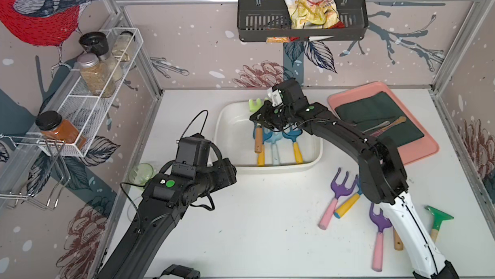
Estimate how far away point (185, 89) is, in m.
1.26
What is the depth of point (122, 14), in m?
0.98
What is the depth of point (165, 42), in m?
1.12
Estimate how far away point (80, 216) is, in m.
0.82
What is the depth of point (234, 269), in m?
0.82
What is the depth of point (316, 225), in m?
0.87
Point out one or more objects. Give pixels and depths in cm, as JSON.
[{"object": "white wire spice rack", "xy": [99, 78], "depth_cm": 73.5}, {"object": "orange spice jar", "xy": [53, 126], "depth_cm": 60.1}, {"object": "wire cup holder", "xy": [18, 172], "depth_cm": 58.8}, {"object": "black lid spice jar", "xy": [97, 43], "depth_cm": 74.4}, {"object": "dark green cloth", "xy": [364, 113], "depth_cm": 116.5}, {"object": "silver lid spice jar", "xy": [94, 73], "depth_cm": 72.4}]
